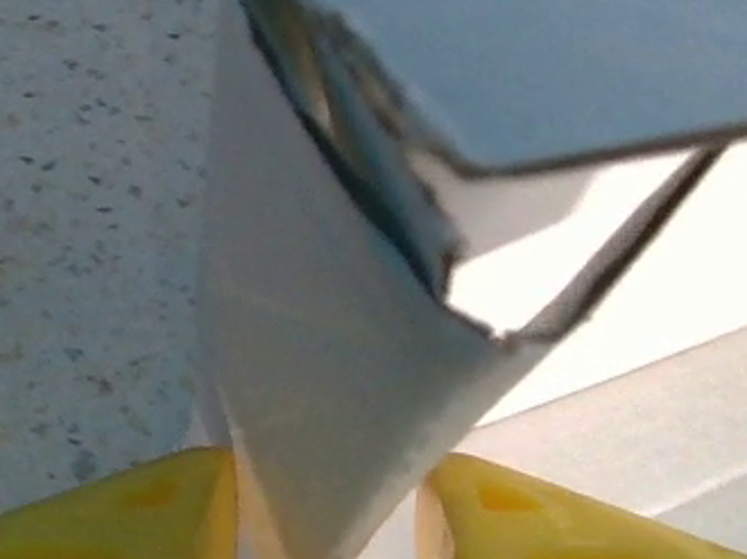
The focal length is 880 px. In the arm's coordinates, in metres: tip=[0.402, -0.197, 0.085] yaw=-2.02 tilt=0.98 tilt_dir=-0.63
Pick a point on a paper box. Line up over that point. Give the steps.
Paper box: at (533, 155)
Going straight down, the gripper lands at: (326, 501)
Offset right in the picture ≈ -0.004 m
Offset up in the picture ≈ 0.010 m
Picture right, in the arm's axes = (cos(yaw), sin(yaw)) = (cos(-2.02), sin(-2.02)) = (-0.434, -0.901)
Picture up, in the arm's axes = (-sin(yaw), cos(yaw)) = (0.901, -0.434)
Move = offset right × picture right + offset up × picture up = -0.004 × (-0.434, -0.901) + 0.010 × (0.901, -0.434) = (0.011, -0.001) m
New position = tip + move = (0.402, -0.197) + (0.011, -0.001) = (0.413, -0.198) m
Distance to move = √(0.011² + (-0.001)²) = 0.011 m
Lined up before the move (within 0.02 m)? 0.011 < 0.02, so yes
